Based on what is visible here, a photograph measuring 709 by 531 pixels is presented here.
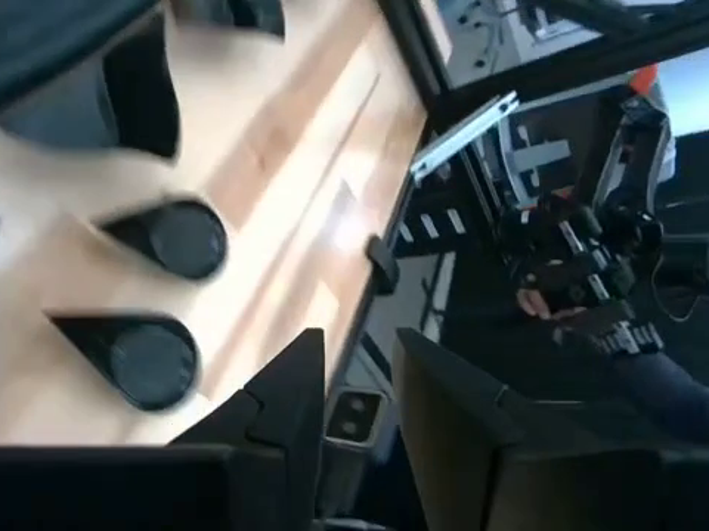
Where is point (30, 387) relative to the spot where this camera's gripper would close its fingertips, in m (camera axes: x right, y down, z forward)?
(-0.144, 0.033, 0.087)

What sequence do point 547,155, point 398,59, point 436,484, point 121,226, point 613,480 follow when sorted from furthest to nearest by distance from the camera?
1. point 547,155
2. point 398,59
3. point 121,226
4. point 436,484
5. point 613,480

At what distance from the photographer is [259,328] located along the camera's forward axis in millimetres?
322

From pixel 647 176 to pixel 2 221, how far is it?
75.2 cm

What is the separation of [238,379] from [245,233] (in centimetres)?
9.8

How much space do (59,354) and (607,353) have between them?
605 mm

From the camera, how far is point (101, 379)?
8.85 inches

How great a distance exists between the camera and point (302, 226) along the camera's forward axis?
0.376 meters

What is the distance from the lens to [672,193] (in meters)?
2.359

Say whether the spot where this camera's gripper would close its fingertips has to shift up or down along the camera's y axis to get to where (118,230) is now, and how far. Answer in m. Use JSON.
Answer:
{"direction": "up", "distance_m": 0.038}

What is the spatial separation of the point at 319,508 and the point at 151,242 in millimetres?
212

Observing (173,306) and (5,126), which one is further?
(173,306)

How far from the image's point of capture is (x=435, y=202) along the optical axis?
0.731m

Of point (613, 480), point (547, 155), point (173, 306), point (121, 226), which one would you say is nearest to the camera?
point (613, 480)

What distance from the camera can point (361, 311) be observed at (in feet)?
1.431

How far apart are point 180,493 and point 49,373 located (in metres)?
0.214

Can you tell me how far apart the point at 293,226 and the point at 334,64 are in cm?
18.0

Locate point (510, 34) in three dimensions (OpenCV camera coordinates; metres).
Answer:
(1.113, -1.667, 3.537)

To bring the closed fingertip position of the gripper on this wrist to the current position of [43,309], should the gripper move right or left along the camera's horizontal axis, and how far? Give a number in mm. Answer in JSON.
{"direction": "left", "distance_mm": 143}

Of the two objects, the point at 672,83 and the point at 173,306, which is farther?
the point at 672,83

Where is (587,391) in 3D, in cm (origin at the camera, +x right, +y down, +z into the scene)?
(95.4, 52.2, 203.5)

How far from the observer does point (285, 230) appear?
0.359 meters

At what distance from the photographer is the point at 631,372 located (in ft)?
1.981

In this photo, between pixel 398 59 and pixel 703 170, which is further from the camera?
pixel 703 170

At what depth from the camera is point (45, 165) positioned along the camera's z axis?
21.4 cm

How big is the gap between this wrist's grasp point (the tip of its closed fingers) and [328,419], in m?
0.263

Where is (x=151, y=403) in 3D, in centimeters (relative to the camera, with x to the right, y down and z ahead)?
(-10.4, 7.1, 23.6)
